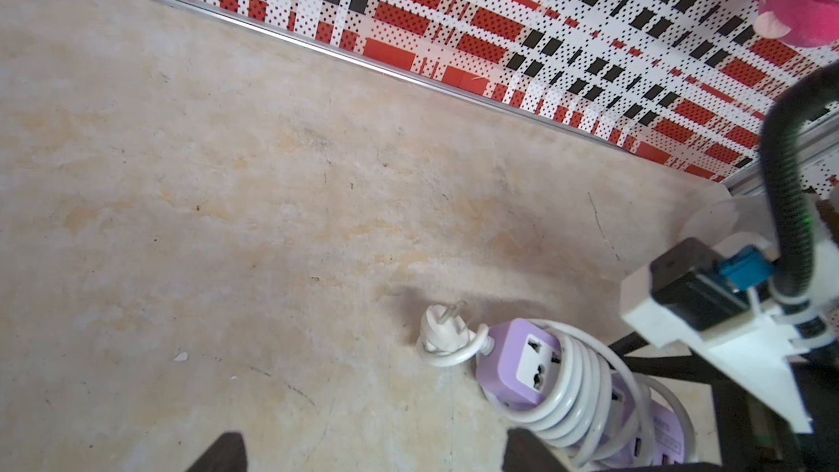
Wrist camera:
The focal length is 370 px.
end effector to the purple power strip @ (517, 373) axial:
0.13 metres.
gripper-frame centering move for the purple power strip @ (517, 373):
Right: 0.10 metres; down: 0.11 metres.
